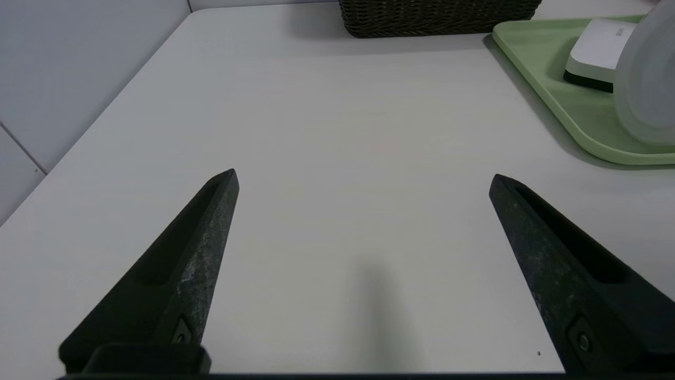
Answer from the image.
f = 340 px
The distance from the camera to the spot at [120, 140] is 11.9 in.
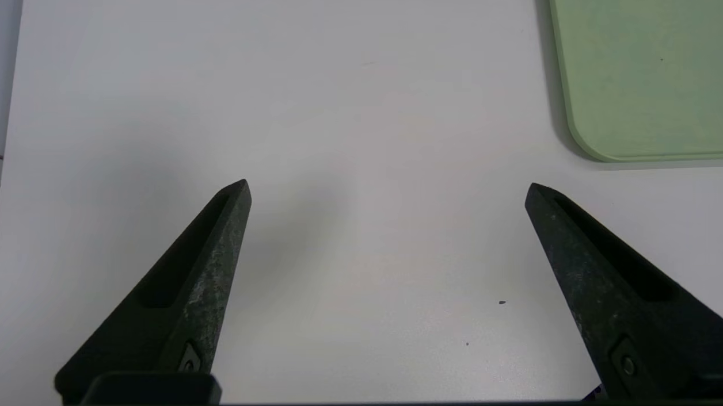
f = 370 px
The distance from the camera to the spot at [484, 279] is 10.3 in.
